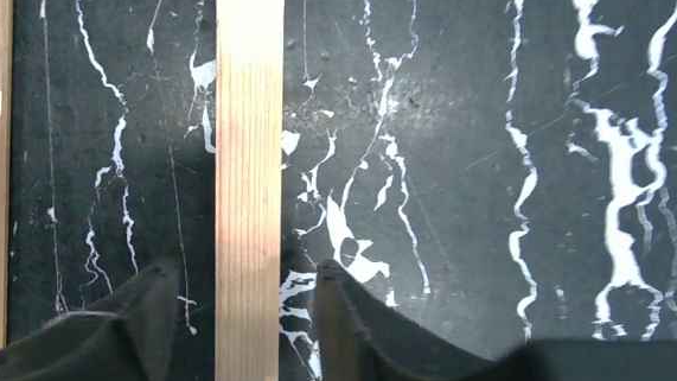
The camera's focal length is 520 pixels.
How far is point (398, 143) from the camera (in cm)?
16.9
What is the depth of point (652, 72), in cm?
17.3
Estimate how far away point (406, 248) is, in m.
0.17
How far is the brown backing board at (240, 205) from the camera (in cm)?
15.4
